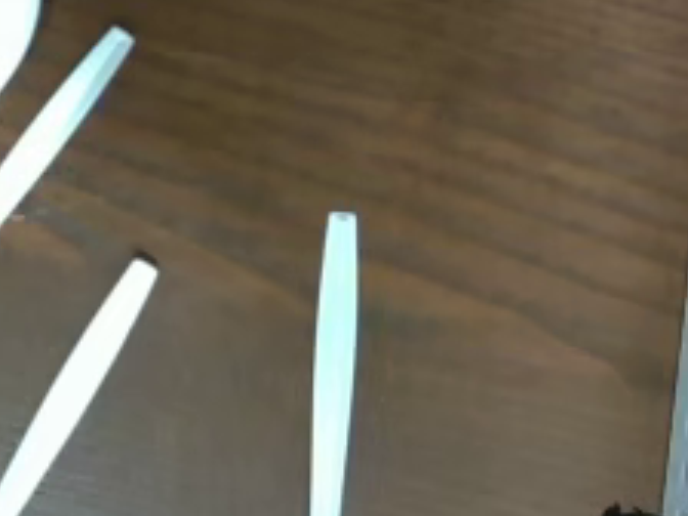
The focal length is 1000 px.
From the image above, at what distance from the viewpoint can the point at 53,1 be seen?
0.29m

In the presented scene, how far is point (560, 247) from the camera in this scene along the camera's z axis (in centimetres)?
31.9

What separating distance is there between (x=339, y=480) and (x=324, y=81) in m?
0.12

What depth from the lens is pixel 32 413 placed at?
28.2cm

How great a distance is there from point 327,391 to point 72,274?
0.08 m

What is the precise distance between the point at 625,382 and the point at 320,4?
14.3cm

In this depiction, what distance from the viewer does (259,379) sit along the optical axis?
297 mm

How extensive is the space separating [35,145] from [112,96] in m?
0.03

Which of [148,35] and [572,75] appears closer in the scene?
[148,35]

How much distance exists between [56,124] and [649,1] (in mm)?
185

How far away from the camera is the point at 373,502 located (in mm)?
301

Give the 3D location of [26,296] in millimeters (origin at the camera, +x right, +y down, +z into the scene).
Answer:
(-93, 12, 284)

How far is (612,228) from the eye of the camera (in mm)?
322

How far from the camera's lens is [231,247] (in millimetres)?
298

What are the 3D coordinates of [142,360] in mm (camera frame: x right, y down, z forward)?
(-59, 30, 290)

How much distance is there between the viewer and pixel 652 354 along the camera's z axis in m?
0.32

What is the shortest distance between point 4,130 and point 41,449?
9.6 cm

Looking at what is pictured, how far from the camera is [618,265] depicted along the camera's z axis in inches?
12.67

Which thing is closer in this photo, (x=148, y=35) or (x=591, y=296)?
(x=148, y=35)

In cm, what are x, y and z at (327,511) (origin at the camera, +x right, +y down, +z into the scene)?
(-0.6, 7.3, 29.8)

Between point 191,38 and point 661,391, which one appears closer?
point 191,38
